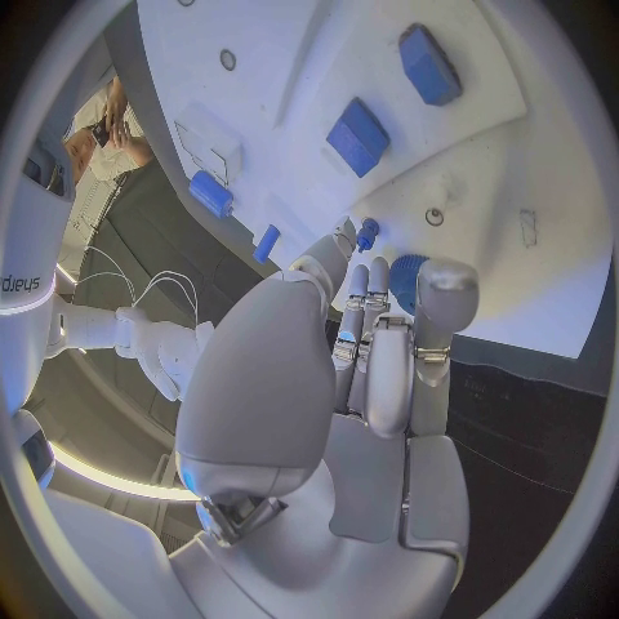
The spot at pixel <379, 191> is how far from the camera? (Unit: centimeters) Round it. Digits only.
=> 10
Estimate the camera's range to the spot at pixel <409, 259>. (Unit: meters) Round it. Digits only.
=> 0.13
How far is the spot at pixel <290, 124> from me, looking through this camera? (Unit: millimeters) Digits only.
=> 85
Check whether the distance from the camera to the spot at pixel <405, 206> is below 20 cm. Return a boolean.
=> true
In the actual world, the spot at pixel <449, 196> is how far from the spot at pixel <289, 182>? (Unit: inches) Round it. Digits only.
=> 5
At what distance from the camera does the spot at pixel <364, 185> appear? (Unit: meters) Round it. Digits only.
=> 0.09
